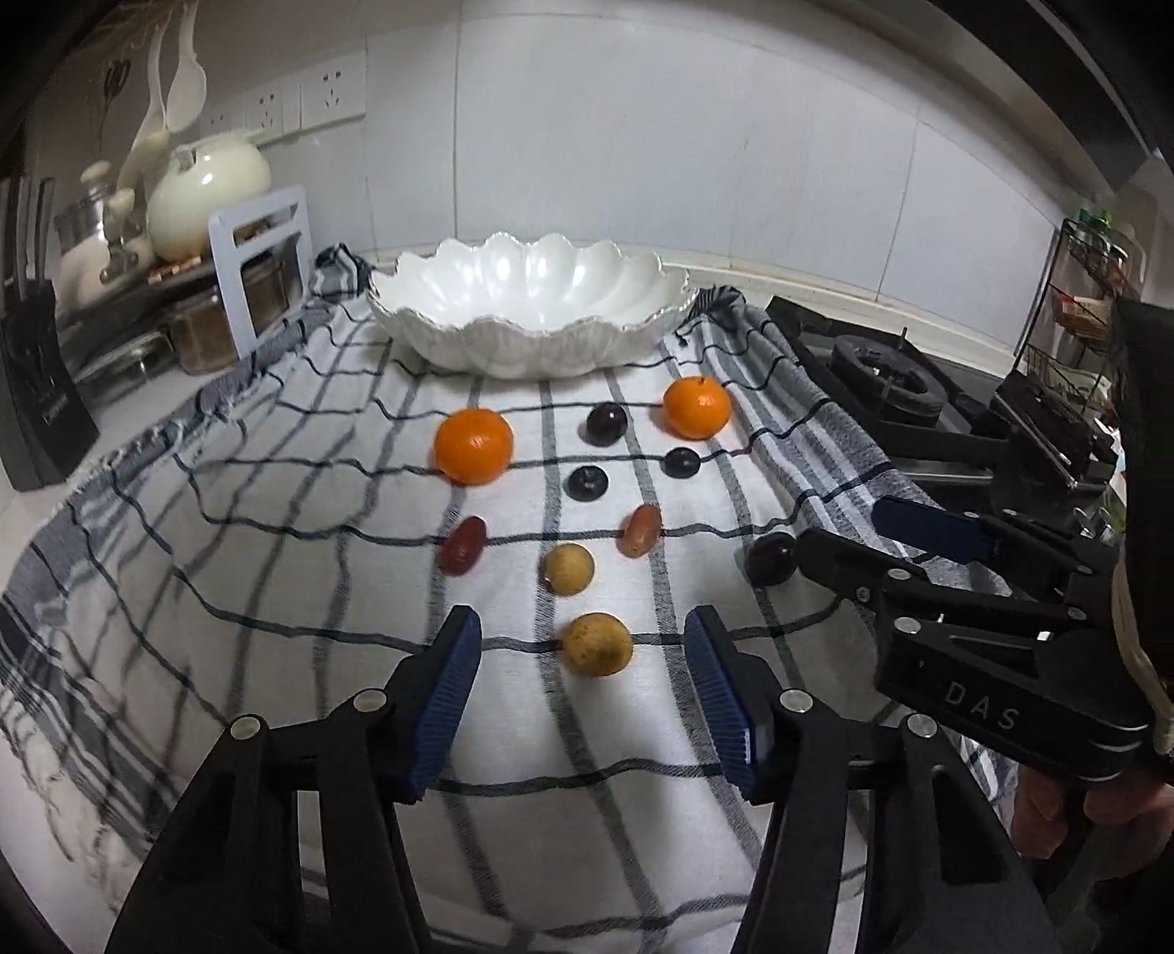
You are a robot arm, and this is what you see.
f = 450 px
nearest to cam (the white scalloped bowl|the yellow-brown round fruit at (596, 643)) = the yellow-brown round fruit
estimated 3D distance, the yellow-brown round fruit at (596, 643) to the white scalloped bowl at (503, 306) = 0.376 m
width across the yellow-brown round fruit at (596, 643) = 0.028 m
